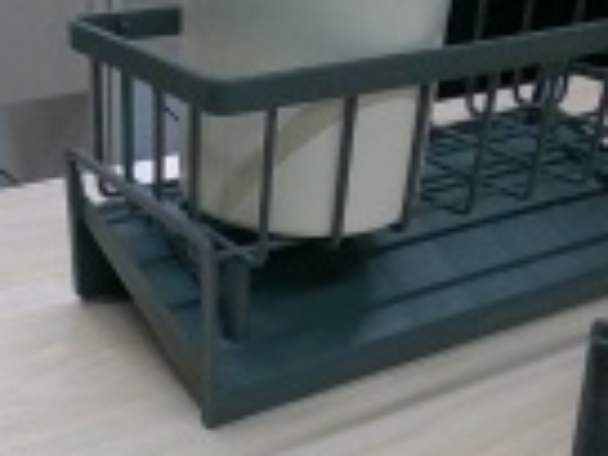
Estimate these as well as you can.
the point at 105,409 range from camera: 28.8 cm
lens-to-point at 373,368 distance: 31.7 cm
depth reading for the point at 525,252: 36.7 cm
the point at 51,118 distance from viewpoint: 189.4 cm
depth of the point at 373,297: 32.8 cm
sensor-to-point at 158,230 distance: 32.9 cm
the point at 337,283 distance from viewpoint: 32.9 cm
